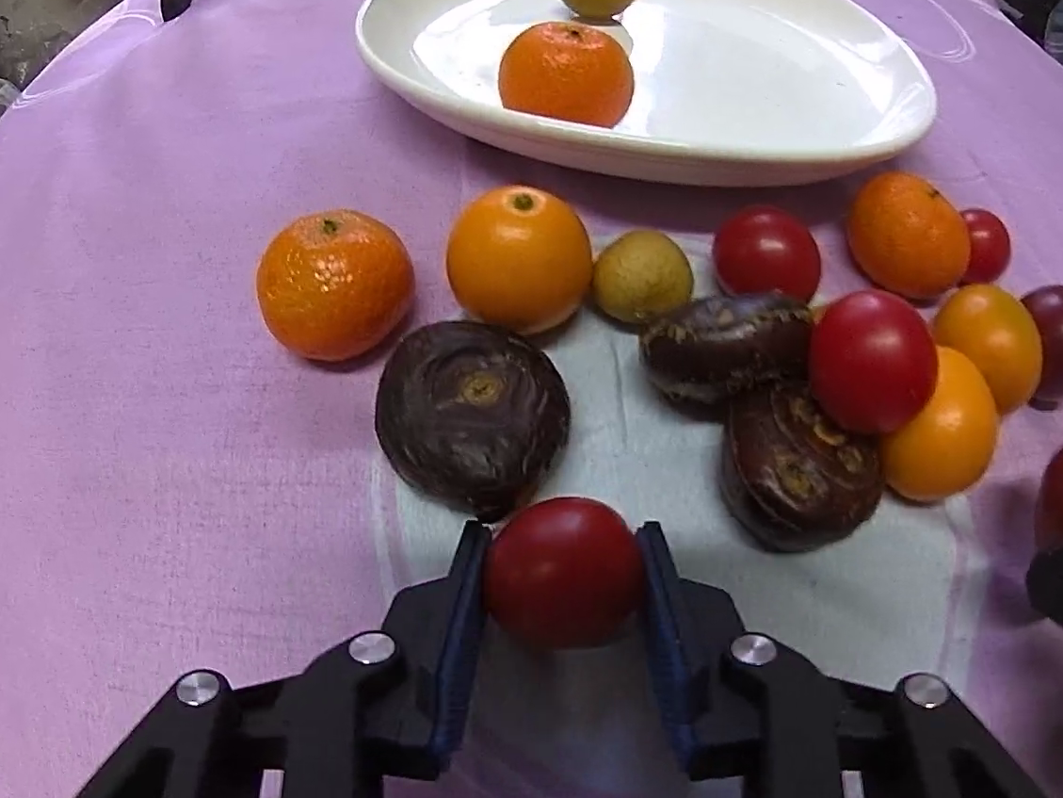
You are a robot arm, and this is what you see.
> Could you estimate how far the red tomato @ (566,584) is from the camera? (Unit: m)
0.100 m
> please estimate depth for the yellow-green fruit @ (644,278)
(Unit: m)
0.142 m
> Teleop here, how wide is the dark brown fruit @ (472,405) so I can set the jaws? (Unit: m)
0.044 m
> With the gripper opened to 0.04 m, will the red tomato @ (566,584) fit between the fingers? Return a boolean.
true
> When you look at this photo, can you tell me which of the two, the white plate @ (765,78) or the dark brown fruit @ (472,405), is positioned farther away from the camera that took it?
the white plate
